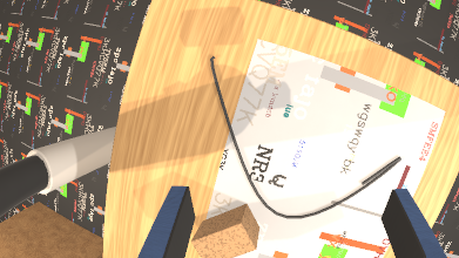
Prompt: Which of the box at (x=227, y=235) and pixel (x=326, y=236) is closer to the fingertips? Use a full sentence.
Response: Measured against pixel (x=326, y=236) and the box, the gripper tips sit closer to the box.

Prompt: Check whether pixel (x=292, y=103) sits less than 40 cm away from the jaw tips. True or false?
Response: True.

